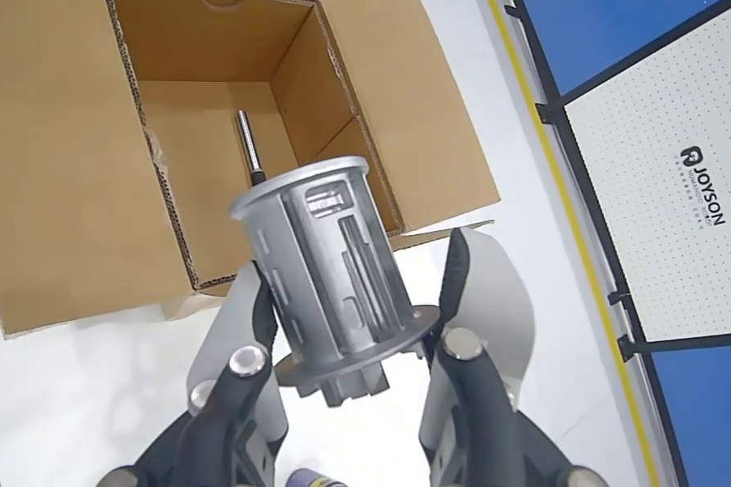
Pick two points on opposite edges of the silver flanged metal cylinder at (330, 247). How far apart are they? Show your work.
Actual size ~ 6.5 cm
Endpoints: (307, 165), (373, 395)
Size in pixels = sqrt((373 - 307)**2 + (395 - 165)**2) = 239 px
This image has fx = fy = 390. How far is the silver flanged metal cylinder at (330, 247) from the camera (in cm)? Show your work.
Distance from the camera = focal length * actual size / size in pixels = 390 * 6.5 / 239 = 10.6 cm
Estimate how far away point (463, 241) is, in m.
0.117
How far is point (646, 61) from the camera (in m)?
1.864
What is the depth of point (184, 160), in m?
0.477
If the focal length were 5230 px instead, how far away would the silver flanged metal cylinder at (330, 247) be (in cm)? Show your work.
Distance from the camera = focal length * actual size / size in pixels = 5230 * 6.5 / 239 = 142.2 cm
